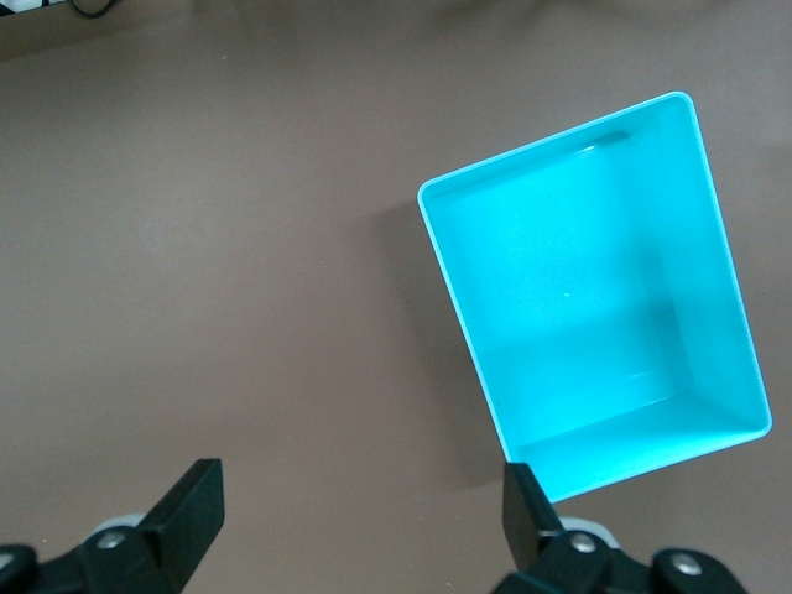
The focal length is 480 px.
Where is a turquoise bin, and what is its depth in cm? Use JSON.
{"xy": [582, 248], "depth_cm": 51.2}
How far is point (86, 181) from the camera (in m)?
0.513
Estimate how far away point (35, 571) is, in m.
0.101
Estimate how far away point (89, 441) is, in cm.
55.5
